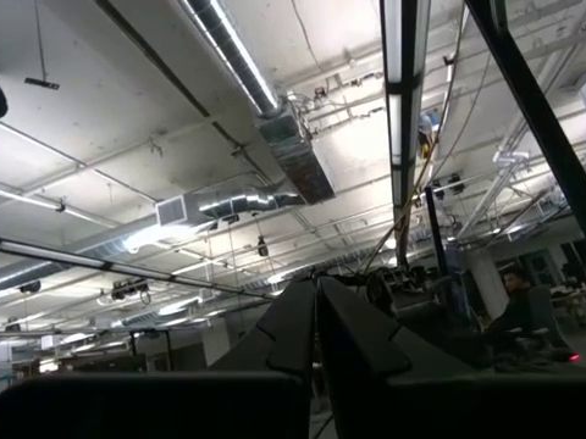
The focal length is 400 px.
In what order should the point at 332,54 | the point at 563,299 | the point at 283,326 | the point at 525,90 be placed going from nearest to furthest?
the point at 283,326 < the point at 525,90 < the point at 332,54 < the point at 563,299

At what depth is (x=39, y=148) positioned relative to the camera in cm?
258.4

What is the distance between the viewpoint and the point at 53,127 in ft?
8.07

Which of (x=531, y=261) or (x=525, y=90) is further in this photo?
(x=531, y=261)

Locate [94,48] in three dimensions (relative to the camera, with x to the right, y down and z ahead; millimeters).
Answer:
(-1050, -907, 2046)

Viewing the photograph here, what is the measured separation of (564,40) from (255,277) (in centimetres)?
376.5

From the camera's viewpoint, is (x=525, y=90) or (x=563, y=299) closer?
(x=525, y=90)

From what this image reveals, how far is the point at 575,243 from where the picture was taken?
169.13 inches

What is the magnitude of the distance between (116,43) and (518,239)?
435.9cm

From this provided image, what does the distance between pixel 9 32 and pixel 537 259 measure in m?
4.92

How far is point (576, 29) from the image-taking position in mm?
2823

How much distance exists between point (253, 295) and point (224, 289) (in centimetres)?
36.6

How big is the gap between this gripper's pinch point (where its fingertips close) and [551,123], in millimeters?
800

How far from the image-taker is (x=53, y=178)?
114.26 inches

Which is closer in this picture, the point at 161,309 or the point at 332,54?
the point at 332,54

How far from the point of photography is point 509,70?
79.2cm

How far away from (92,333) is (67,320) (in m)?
0.55

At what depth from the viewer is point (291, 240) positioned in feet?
16.39

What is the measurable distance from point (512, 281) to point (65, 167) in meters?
4.39

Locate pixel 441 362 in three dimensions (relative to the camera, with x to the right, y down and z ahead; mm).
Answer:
(23, 22, 61)

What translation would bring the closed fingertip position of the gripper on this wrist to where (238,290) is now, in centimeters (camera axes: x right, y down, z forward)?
(-67.7, 85.6, 471.6)

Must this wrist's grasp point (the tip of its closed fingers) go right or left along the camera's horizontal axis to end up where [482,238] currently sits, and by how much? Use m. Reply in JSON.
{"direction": "right", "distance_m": 2.152}

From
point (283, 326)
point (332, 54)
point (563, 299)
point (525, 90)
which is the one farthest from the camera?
point (563, 299)

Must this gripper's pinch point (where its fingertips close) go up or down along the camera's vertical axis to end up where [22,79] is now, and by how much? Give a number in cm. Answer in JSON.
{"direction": "up", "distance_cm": 78.2}

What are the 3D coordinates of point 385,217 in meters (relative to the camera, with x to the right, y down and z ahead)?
(1.142, -0.021, 4.973)

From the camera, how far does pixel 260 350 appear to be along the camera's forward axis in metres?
0.07

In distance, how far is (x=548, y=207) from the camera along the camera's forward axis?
4493 mm
